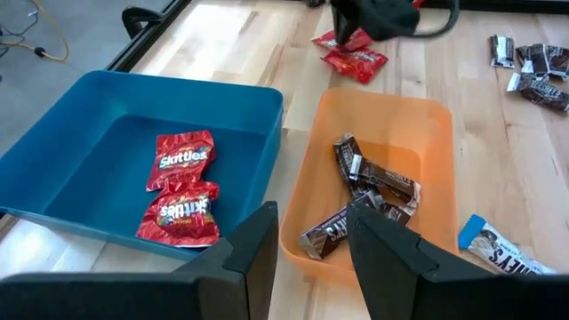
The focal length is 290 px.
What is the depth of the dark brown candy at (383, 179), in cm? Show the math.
True size ≈ 7.2 cm
Edges: (352, 165), (419, 196)
Apparent size = √((419 - 352)² + (196 - 165)²) = 74 px
Depth = focal length · true size / apparent size = 290 · 7.2 / 74 = 28.2 cm
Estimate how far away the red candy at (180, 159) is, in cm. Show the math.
True size ≈ 7.1 cm
Edges: (154, 163), (215, 156)
Apparent size = √((215 - 154)² + (163 - 156)²) = 61 px
Depth = focal length · true size / apparent size = 290 · 7.1 / 61 = 33.8 cm
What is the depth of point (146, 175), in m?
0.34
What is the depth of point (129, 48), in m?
0.47
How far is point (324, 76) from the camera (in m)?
0.42
